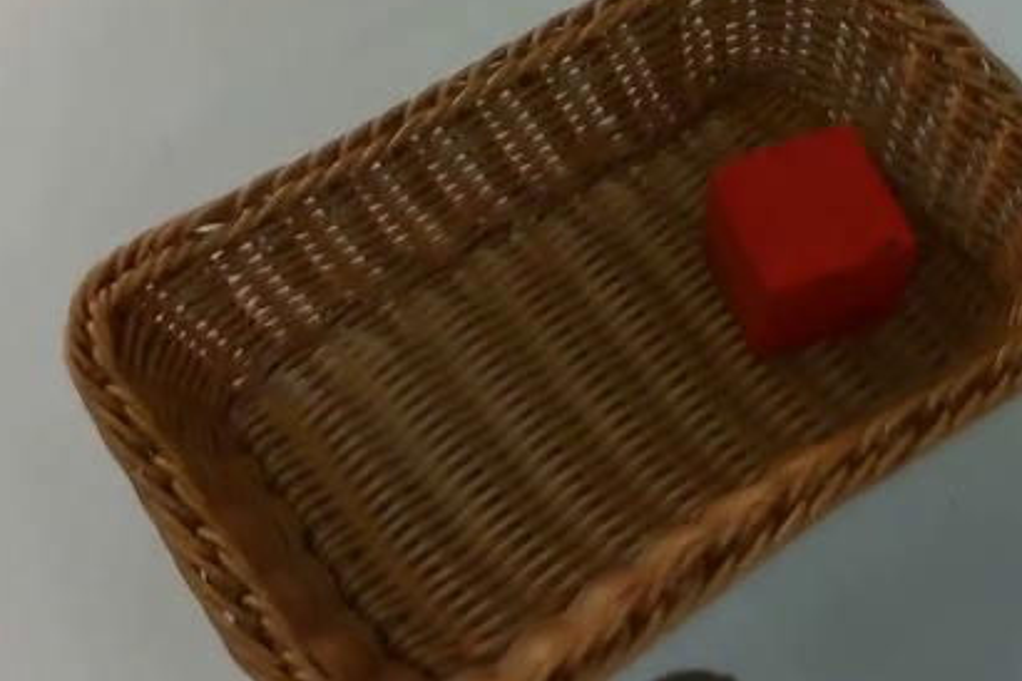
(1) If you read the photo like a line of English text, does the red cube near (806, 232) come after or before the middle?
A) after B) before
Solution: A
(2) On a crowded shelf, which would be harder to squeeze into a gap, the red cube near (806, 232) or the whole basket near (443, 423)?
A) the whole basket B) the red cube
Solution: A
